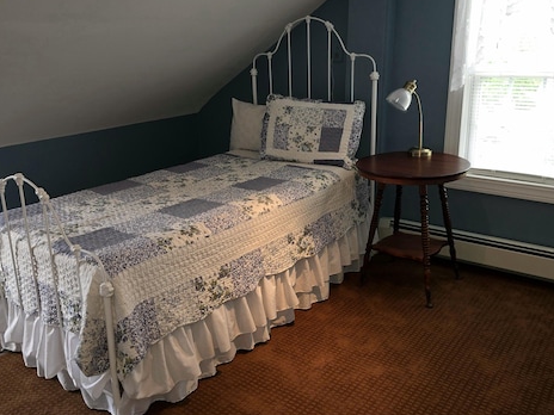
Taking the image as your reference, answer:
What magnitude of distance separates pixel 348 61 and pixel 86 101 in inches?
65.0

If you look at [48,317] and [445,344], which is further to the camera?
[445,344]

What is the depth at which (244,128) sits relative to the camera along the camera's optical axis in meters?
3.69

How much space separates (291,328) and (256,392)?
53 centimetres

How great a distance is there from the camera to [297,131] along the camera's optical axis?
338 centimetres

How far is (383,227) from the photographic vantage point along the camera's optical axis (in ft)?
12.3

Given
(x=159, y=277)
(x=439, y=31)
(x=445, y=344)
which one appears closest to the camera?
(x=159, y=277)

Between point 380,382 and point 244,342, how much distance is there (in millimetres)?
655

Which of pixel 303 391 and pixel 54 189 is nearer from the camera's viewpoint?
pixel 303 391

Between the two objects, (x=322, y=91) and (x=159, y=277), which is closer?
(x=159, y=277)

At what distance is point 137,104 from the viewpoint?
368cm

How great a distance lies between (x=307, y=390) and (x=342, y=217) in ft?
3.70

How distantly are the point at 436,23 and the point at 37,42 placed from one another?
7.22 feet

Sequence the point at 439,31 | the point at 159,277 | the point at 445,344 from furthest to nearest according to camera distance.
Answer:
1. the point at 439,31
2. the point at 445,344
3. the point at 159,277

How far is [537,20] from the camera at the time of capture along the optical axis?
9.52 ft

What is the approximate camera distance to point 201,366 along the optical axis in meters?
2.46

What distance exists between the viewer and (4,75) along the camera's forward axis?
259 cm

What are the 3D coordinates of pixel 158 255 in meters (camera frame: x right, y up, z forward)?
(-0.46, -0.19, 2.18)

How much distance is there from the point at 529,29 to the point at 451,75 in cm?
48

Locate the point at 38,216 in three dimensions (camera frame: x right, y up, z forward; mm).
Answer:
(-1064, -39, 2488)

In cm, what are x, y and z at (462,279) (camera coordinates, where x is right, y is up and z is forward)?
(111, -43, 333)

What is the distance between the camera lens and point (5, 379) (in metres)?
2.48

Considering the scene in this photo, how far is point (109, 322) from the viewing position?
6.60 ft
